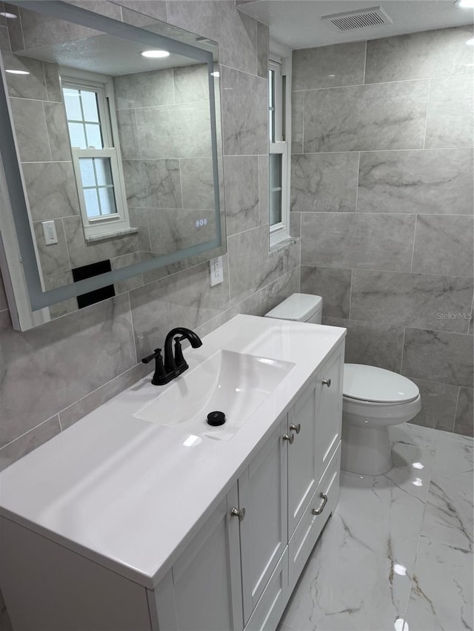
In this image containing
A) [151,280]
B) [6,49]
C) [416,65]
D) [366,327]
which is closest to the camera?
[6,49]

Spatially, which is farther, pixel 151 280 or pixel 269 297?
pixel 269 297

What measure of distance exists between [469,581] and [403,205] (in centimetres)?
181

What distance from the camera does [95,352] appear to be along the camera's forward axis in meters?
1.33

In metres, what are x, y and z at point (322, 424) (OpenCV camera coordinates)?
(0.34, 0.44, 1.78)

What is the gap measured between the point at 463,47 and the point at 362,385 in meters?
1.71

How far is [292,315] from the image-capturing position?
7.63ft

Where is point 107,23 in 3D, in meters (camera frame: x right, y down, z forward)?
(-0.35, -0.79, 1.21)

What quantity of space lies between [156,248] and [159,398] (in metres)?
0.50

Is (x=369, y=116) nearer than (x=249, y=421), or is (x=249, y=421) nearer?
(x=249, y=421)

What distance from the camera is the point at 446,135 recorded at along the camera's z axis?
226 cm

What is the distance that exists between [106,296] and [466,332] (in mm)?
2051

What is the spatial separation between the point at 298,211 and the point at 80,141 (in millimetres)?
1759

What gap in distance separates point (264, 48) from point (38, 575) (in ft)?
7.15

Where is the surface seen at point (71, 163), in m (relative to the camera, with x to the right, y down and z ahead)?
(-0.42, -0.39, 1.14)

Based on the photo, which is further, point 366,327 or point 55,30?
point 366,327

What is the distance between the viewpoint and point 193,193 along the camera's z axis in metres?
1.67

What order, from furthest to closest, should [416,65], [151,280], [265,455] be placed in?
[416,65] > [151,280] > [265,455]

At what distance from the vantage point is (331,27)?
2.05m

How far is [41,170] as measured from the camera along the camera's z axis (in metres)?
1.07

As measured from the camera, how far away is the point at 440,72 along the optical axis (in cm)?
220

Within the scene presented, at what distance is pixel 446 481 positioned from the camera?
2311 millimetres

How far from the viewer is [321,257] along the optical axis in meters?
2.77
